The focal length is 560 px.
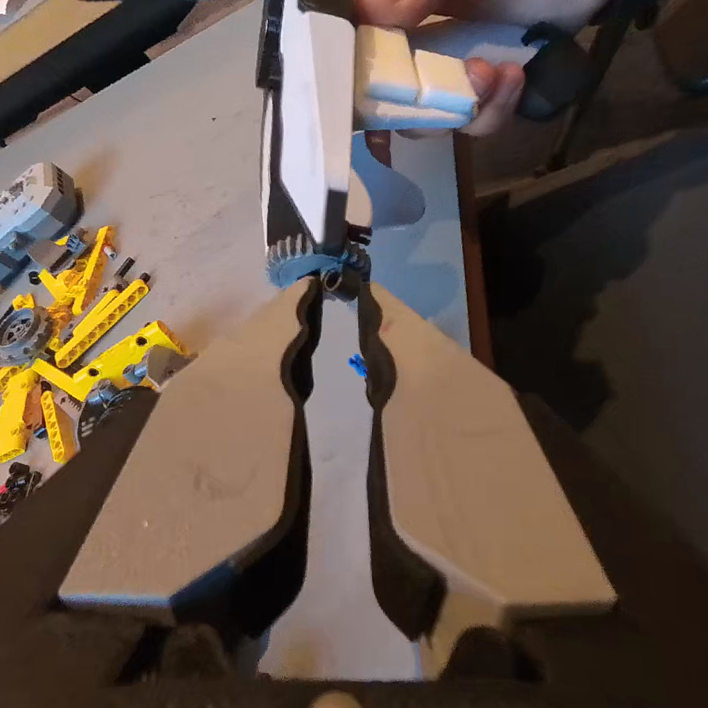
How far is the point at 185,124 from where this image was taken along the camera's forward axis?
41.0 cm

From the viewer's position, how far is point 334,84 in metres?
0.140

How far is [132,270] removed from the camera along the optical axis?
35.8cm

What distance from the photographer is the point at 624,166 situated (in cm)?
32.5

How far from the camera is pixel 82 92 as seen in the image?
0.590 metres

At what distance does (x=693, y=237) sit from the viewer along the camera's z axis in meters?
0.278

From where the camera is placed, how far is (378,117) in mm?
154

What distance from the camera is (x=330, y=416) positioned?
0.769ft

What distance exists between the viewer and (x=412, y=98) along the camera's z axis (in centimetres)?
15.6
